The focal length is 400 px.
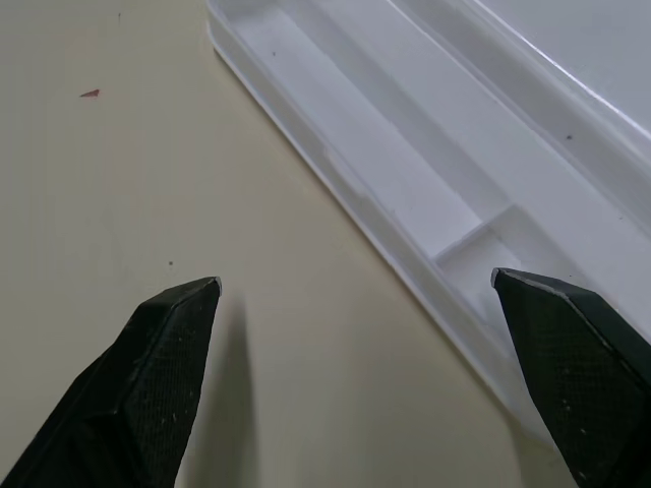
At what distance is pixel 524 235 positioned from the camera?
4.60 inches

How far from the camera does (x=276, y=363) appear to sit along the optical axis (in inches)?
4.31

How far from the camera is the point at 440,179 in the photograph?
12.6cm

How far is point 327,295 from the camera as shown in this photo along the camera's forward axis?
118mm

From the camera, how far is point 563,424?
7.3 centimetres

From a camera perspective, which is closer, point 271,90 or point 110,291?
point 110,291

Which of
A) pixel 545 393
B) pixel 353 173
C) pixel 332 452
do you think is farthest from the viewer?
pixel 353 173

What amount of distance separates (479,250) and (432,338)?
29 mm

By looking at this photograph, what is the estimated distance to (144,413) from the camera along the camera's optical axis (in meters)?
0.061

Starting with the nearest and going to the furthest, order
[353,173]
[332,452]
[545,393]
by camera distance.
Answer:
1. [545,393]
2. [332,452]
3. [353,173]

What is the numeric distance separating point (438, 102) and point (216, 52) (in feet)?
0.284

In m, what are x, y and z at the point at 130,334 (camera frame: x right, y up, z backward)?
(-0.033, -0.016, -0.069)

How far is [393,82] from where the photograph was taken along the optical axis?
13.9 centimetres

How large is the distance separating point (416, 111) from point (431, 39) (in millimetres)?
32

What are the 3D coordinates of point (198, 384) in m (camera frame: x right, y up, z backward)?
(-0.026, -0.030, -0.086)

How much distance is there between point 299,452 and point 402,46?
13.7cm

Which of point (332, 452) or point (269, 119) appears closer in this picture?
point (332, 452)

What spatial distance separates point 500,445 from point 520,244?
0.180ft

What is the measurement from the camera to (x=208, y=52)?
6.07 inches

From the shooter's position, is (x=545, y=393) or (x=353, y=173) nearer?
(x=545, y=393)

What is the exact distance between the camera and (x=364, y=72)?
0.142 m

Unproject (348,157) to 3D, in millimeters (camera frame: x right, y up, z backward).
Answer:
(9, 29, -131)

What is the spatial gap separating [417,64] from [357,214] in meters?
0.060
